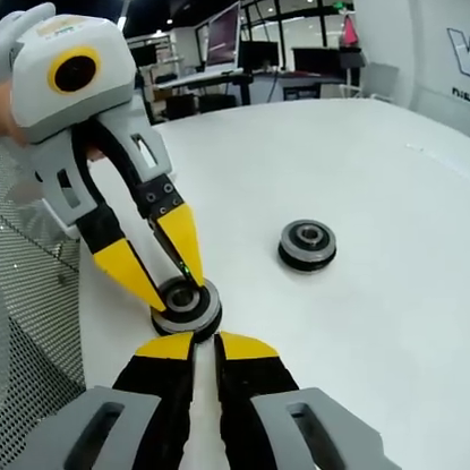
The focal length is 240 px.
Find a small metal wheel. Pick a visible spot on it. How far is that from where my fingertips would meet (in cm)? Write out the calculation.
Where the fingertips would meet: pixel (213, 322), depth ≈ 12.5 cm
Small metal wheel: pixel (194, 306), depth ≈ 12.7 cm
Ahead = object depth - fingertip depth = 12.7 - 12.5 = 0.2 cm
Right of the fingertips ≈ -1.1 cm
Down from the fingertips ≈ -0.9 cm
Total distance = √(ahead² + right² + down²) = √(0.2² + (-1.1)² + (-0.9)²) = 1.4 cm
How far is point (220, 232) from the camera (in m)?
0.21
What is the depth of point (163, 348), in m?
0.09
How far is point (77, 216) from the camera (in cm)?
11.6
